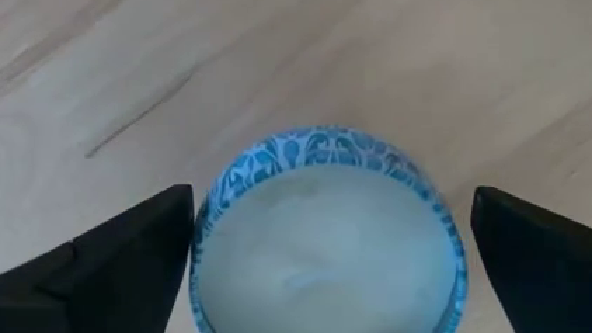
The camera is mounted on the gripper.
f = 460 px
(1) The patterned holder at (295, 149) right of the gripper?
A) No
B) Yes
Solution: A
